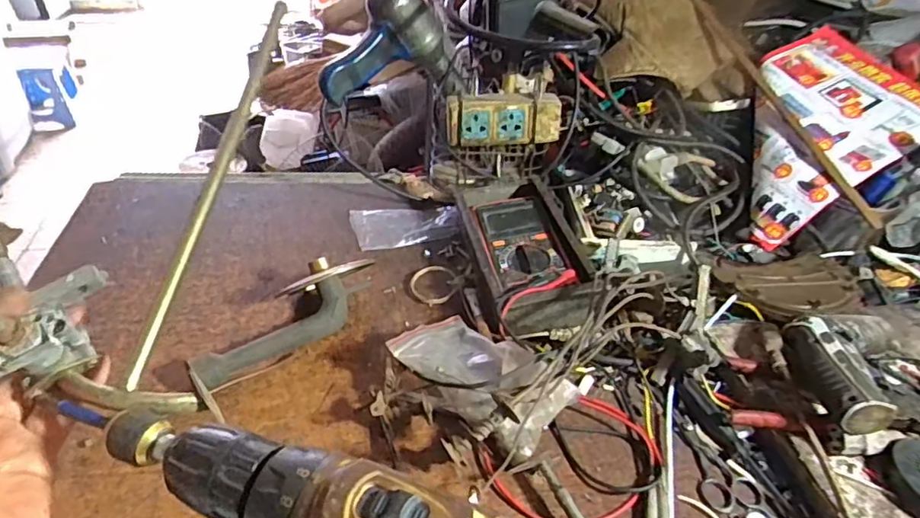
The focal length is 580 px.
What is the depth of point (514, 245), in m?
0.622
